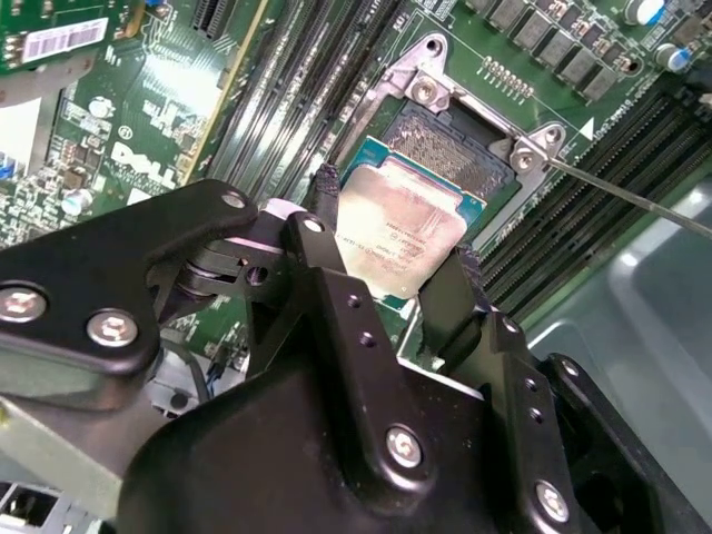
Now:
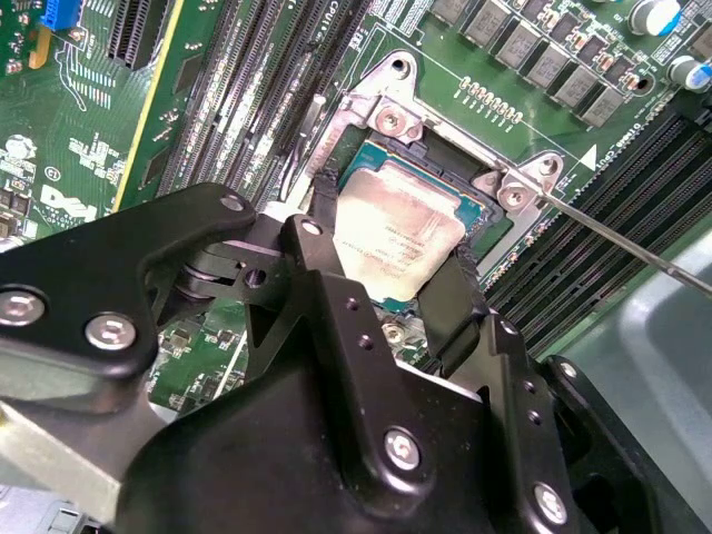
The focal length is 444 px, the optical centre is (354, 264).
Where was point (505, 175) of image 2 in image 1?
[517, 141]
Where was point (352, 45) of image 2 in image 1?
[395, 26]
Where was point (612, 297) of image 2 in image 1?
[603, 254]
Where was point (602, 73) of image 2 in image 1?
[600, 56]
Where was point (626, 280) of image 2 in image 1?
[615, 238]
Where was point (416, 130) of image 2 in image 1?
[444, 101]
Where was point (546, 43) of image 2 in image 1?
[556, 30]
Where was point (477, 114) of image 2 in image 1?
[496, 88]
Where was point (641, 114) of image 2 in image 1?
[631, 92]
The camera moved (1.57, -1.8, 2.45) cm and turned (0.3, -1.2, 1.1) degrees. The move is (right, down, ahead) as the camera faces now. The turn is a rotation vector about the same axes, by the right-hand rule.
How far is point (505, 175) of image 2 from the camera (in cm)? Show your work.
Match in image 1: (517, 141)
Lens distortion: small
Corrected for the turn = (517, 141) rotated by (-0.3, 1.2, -1.1) degrees = (525, 139)
Parallax in y = 139 - 175 = -36 px
Pixels from centre = 139 - 264 = -125 px
Depth = (focal length · move down - pixels from centre · move ahead) / parallax = (444 · (-1.8) - (-125) · 2.45) / (-36) = (-799.2 - (-306.25)) / (-36) = -492.95 / (-36) = 13.7 cm
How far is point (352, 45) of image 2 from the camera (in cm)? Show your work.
Match in image 1: (395, 26)
Lens distortion: small
Corrected for the turn = (395, 26) rotated by (-0.3, 1.2, -1.1) degrees = (400, 28)
Parallax in x = 400 - 352 = 48 px
Pixels from centre = 400 - 354 = 46 px
Depth = (focal length · move right - pixels from centre · move ahead) / parallax = (444 · 1.57 - 46 · 2.45) / 48 = (697.08 - 112.7) / 48 = 584.38 / 48 = 12.2 cm
